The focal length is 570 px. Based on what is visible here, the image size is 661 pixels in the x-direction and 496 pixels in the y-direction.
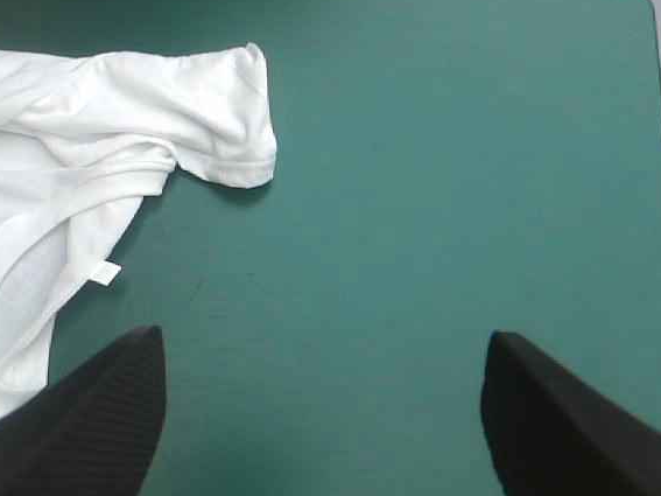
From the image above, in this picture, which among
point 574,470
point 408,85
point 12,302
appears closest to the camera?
point 574,470

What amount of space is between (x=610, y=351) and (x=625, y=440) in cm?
39.0

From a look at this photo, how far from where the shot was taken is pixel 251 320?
1.302 feet

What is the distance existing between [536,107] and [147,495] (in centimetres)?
41.9

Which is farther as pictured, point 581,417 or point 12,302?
point 12,302

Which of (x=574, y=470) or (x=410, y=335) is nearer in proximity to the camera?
(x=574, y=470)

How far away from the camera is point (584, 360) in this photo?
16.84 inches

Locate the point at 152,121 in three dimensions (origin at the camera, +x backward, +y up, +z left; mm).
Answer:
(-412, 91, 129)

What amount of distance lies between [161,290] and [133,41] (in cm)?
20.9

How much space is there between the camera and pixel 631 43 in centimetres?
54.2

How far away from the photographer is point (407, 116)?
0.47 metres

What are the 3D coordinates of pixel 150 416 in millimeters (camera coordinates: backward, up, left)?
(-114, -32, 35)

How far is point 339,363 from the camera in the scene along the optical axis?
0.40 meters

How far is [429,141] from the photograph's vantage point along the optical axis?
1.542 feet

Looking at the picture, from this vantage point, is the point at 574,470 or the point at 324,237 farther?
the point at 324,237

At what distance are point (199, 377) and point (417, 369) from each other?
14.7 cm

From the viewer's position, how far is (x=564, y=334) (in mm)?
432

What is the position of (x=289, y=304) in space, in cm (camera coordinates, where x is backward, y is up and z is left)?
(-40.5, -3.9, 2.9)

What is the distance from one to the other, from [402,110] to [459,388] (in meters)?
0.22

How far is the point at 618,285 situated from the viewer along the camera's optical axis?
453 mm

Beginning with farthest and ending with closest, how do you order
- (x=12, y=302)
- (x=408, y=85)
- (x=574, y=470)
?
(x=408, y=85) > (x=12, y=302) > (x=574, y=470)

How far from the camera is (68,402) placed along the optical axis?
88mm

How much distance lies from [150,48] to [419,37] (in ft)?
0.75
